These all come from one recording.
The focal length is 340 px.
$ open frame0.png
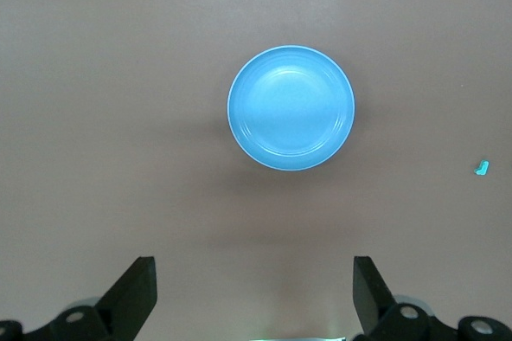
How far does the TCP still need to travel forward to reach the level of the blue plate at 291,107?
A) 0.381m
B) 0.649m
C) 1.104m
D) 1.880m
A
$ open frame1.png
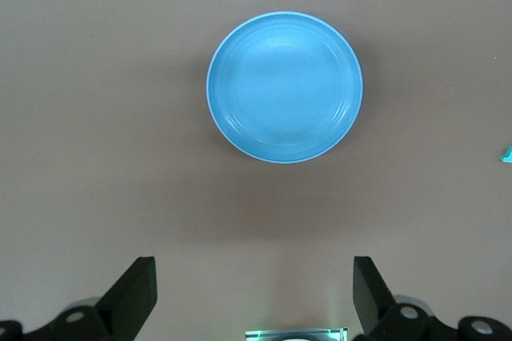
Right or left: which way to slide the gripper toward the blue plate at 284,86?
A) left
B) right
B
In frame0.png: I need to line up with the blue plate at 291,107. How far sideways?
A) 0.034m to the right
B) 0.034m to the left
A
